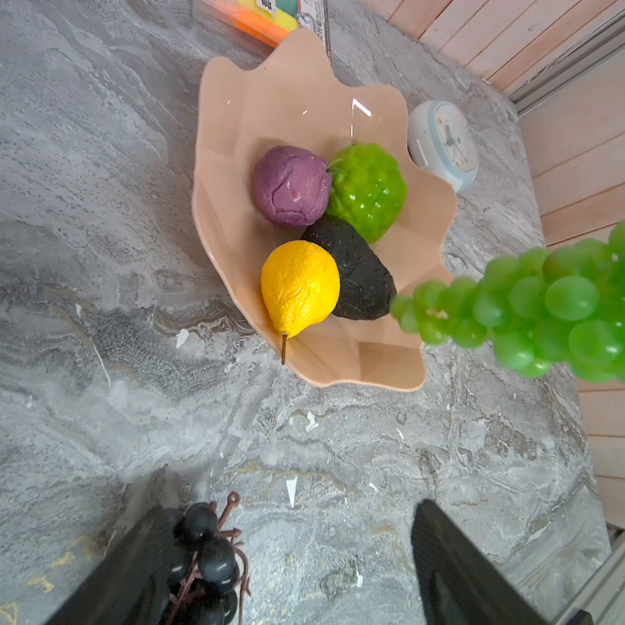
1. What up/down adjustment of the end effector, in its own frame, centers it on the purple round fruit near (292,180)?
0.061 m up
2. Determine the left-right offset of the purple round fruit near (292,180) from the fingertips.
0.004 m right
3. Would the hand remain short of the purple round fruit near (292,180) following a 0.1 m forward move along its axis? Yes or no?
yes
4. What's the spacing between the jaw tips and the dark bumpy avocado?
0.191 m
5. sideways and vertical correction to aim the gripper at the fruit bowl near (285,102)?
0.000 m left / 0.108 m up
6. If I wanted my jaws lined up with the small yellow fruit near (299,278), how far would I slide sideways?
0.007 m right
